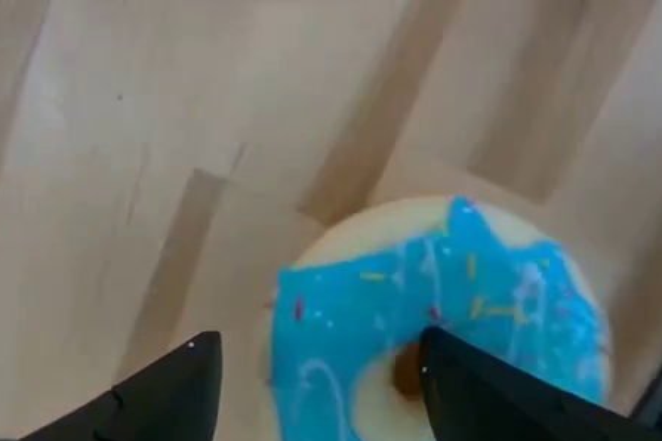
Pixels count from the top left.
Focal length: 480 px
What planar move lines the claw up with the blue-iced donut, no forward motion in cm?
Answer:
I'd say 3.1 centimetres right and 1.9 centimetres up.
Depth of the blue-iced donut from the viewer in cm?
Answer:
Roughly 9.8 centimetres.
